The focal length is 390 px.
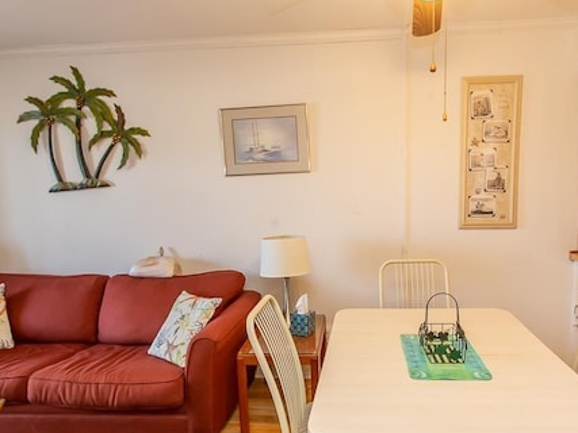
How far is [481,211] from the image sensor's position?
2558 mm

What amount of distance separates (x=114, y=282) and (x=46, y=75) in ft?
5.22

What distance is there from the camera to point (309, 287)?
284 centimetres

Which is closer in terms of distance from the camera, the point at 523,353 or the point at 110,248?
the point at 523,353

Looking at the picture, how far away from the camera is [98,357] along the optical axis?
93.9 inches

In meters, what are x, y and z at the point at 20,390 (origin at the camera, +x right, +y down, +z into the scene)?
(-1.40, 0.92, 2.18)

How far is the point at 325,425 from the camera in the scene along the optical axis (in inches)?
40.5

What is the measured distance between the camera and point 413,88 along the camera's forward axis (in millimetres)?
2614

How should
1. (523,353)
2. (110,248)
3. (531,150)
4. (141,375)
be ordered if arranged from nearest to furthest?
(523,353)
(141,375)
(531,150)
(110,248)

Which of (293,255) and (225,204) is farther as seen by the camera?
(225,204)

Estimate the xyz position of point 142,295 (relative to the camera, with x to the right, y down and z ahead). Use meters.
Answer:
(-0.95, 0.53, 2.69)

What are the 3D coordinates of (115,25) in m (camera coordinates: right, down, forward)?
(-1.07, -1.19, 2.68)

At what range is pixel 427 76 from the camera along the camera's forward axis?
259 centimetres

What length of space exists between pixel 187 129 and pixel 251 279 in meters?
1.18

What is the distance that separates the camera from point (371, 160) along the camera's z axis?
2.70m

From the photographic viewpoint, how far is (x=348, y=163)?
108 inches

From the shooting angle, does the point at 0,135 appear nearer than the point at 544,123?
No

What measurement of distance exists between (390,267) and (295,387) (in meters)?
1.38

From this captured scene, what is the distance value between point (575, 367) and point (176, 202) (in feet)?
8.65

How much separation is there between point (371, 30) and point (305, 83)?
55 cm

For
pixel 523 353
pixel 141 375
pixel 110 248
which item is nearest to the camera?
pixel 523 353

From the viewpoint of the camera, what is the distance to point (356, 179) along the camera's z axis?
273cm

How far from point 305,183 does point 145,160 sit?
119cm
